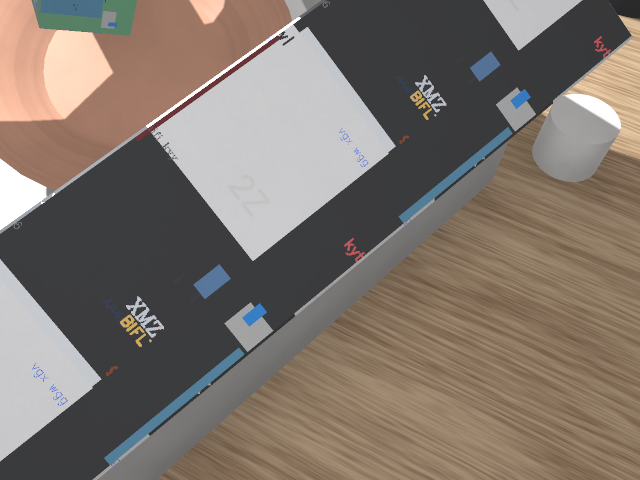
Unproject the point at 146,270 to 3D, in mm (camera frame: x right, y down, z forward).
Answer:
(-39, 7, 144)

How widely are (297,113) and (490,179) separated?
26.4 centimetres

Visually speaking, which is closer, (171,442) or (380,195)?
(380,195)

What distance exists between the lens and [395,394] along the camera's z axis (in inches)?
12.45

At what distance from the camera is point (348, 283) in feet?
1.032

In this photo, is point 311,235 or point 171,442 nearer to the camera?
point 311,235

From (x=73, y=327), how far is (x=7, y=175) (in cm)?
27.6

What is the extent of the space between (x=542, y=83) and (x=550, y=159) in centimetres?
24.3

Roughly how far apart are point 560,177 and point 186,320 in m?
0.316

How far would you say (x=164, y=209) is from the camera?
0.145 m

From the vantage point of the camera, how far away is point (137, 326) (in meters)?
0.143

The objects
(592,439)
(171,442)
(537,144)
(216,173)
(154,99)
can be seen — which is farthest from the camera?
(537,144)

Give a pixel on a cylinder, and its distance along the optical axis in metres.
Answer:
(575, 137), 0.374 metres

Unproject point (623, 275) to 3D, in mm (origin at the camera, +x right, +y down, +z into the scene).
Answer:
(171, 20, 362)

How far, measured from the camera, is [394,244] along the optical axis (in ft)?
1.083

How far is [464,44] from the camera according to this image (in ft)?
0.531

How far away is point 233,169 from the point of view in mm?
149

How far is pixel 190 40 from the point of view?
384mm
